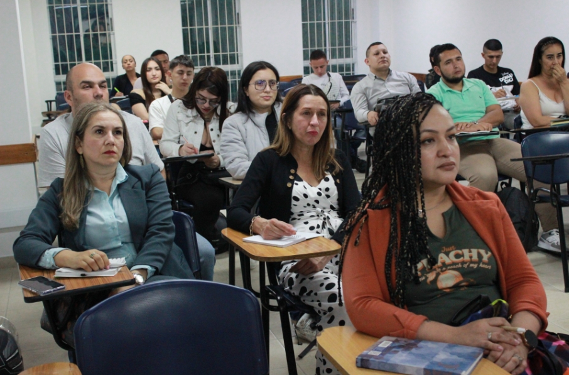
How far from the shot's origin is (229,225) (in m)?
2.48

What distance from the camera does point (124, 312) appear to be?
4.46 feet

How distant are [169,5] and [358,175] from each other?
17.4ft

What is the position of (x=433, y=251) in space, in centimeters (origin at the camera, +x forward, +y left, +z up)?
(149, -37, -16)

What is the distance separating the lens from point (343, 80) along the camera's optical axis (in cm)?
940

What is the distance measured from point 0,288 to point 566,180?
348 centimetres

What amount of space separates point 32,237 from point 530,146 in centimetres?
278

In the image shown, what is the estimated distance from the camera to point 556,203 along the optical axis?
11.0 feet

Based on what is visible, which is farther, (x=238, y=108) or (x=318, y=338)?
(x=238, y=108)

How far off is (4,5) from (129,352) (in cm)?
355

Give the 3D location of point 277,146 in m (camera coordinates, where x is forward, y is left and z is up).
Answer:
(2.61, 0.03, 0.18)

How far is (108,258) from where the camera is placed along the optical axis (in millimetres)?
2252

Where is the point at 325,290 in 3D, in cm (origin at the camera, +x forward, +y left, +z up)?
(220, -15, -38)

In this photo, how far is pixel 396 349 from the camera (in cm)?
124

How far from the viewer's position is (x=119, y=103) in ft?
20.7

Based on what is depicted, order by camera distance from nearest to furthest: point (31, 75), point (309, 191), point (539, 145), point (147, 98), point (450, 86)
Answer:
point (309, 191) < point (539, 145) < point (450, 86) < point (147, 98) < point (31, 75)

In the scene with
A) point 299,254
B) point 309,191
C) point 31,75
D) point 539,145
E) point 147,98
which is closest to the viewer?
point 299,254

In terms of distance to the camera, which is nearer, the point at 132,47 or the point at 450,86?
the point at 450,86

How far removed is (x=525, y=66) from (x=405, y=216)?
6.49 metres

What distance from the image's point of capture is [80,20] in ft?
33.1

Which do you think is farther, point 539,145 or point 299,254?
point 539,145

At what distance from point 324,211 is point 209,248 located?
525mm

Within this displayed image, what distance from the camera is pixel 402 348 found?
125 centimetres
